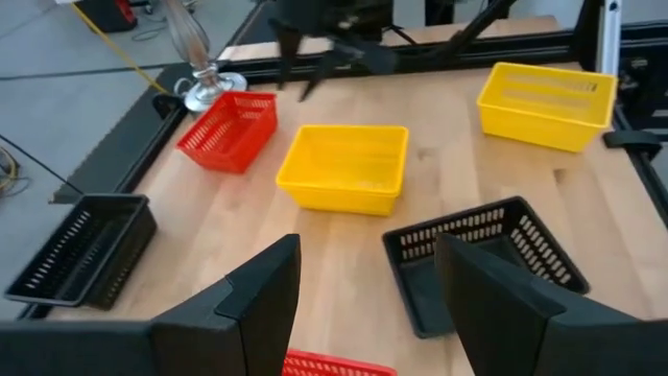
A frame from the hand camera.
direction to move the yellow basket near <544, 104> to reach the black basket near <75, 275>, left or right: left
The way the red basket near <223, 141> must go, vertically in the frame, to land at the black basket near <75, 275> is down.
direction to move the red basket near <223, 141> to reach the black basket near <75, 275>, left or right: left
